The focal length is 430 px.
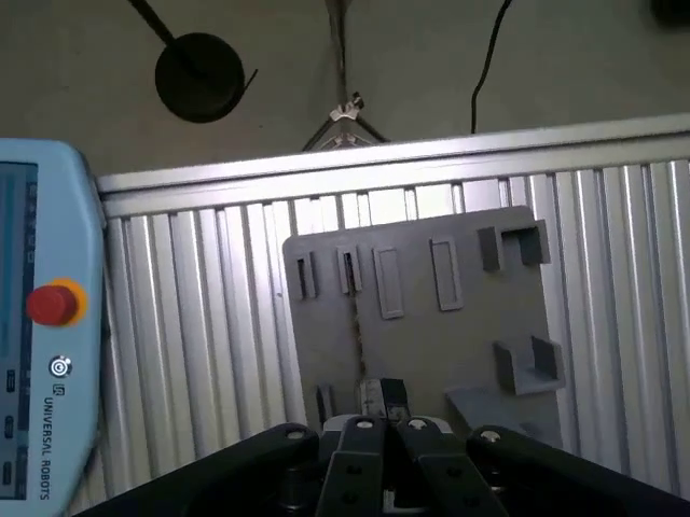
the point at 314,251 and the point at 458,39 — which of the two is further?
the point at 458,39

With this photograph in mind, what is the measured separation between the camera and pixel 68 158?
0.318 meters

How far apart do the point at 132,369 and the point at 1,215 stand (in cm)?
15.5

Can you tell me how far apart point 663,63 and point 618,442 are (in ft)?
4.016

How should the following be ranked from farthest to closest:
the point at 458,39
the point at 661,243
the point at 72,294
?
the point at 458,39, the point at 661,243, the point at 72,294

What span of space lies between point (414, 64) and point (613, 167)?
0.904 m

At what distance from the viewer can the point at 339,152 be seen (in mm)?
352

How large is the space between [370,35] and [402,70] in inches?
5.10

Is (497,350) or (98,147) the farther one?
(98,147)

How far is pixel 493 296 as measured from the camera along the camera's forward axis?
347 millimetres

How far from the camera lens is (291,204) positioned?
35.6 centimetres

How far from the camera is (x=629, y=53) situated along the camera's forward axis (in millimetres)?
1139

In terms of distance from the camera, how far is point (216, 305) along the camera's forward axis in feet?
1.162

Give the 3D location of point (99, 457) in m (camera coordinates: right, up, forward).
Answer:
(-0.207, -0.164, 0.355)

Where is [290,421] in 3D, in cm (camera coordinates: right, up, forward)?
(-4.5, -13.0, 34.9)

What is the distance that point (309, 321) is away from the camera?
34.6 cm

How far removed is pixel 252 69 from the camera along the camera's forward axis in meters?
1.140

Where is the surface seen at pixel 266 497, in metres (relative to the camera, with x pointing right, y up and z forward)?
(-0.019, -0.056, 0.101)

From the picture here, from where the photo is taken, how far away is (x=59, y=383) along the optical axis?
1.056 ft

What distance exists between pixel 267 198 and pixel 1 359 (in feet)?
0.790

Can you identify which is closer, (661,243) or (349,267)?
(349,267)

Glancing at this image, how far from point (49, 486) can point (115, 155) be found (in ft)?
3.370

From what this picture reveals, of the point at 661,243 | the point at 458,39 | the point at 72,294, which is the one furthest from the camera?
the point at 458,39
